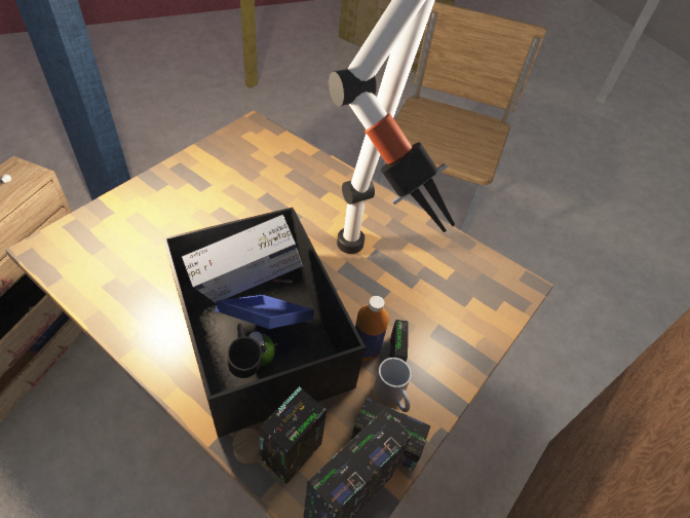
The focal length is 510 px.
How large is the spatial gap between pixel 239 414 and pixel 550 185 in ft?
7.101

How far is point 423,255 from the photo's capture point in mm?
1365

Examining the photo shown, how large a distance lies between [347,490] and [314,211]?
827mm

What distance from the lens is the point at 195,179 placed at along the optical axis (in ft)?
4.845

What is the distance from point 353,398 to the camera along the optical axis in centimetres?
108.3

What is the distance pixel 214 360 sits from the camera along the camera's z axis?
1105 mm

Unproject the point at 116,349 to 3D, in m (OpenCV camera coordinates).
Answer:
(-0.500, 0.199, 1.101)

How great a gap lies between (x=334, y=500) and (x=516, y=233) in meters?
1.862

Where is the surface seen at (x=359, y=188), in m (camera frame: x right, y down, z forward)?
(0.034, -0.161, 1.181)

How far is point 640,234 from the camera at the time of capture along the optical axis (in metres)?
2.441

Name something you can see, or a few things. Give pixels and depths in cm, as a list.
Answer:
- box [292,434]: 85.7 cm
- mug [394,376]: 111.2 cm
- bottle [372,327]: 104.6 cm

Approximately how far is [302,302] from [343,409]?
0.281 metres

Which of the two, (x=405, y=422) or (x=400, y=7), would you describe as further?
(x=405, y=422)

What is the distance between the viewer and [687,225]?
2.512m

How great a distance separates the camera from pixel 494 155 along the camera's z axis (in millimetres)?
1976

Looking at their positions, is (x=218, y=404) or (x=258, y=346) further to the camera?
(x=258, y=346)

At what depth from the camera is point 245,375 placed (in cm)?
100.8

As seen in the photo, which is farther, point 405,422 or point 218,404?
point 405,422
